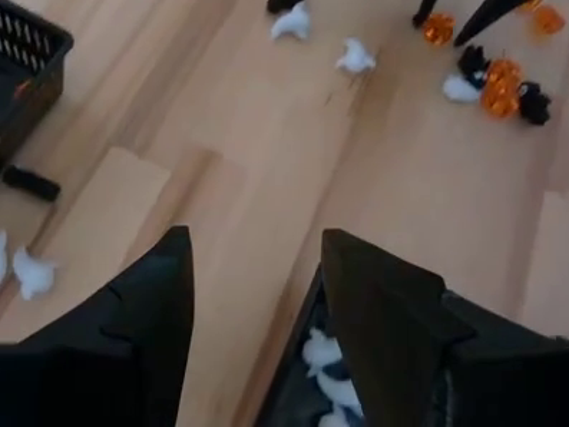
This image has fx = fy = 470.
<question>Shifting my gaze from the white ghost at x=33, y=271 to the orange rounded decoration at x=439, y=25 in this shot, do my eyes move right or left?</question>
<answer>Right</answer>
<question>Which side of the white ghost at x=33, y=271 is the midpoint between the white ghost at x=33, y=271 and the orange rounded decoration at x=439, y=25, left or right?</question>
<answer>Right</answer>
